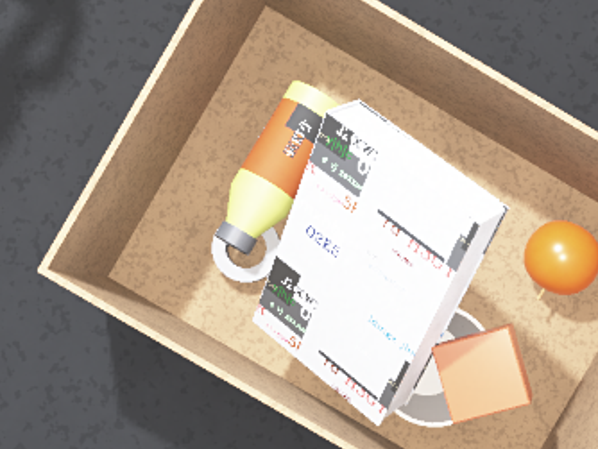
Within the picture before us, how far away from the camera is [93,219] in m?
0.726

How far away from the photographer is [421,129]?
2.780 ft

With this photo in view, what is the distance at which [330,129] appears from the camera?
2.180 feet

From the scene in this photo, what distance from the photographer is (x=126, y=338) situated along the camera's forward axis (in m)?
0.849

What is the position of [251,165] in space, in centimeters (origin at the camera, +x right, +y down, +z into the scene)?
(-3.5, -4.4, 79.6)

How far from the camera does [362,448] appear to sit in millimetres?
682

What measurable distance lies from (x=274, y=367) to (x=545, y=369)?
21.9 centimetres

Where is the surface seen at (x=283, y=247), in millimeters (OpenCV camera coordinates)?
(-10, 16, 722)

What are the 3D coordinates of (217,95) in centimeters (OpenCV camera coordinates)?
(-6.4, -10.2, 85.8)

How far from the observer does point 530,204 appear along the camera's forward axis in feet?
2.749

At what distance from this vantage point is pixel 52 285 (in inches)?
33.68

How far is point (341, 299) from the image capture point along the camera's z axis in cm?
70.2

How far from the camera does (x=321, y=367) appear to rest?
73.4 centimetres
